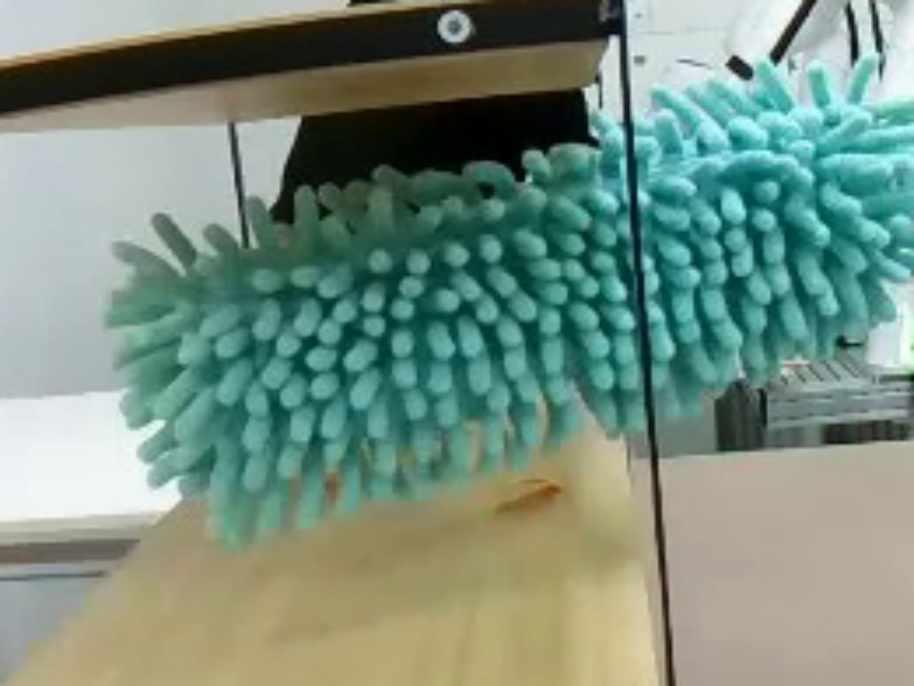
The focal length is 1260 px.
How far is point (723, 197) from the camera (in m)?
0.37
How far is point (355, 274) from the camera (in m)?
0.36
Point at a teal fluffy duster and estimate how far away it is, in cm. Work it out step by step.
Pixel: (411, 337)
Opposite edges: (500, 168), (568, 436)
Span in pixels = sqrt((568 - 500)^2 + (436 - 168)^2) = 276 px
Real span: about 8.3 cm
Depth = focal length * real span / span in pixels = 1260 * 8.3 / 276 = 37.9 cm
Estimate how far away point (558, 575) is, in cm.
41.5
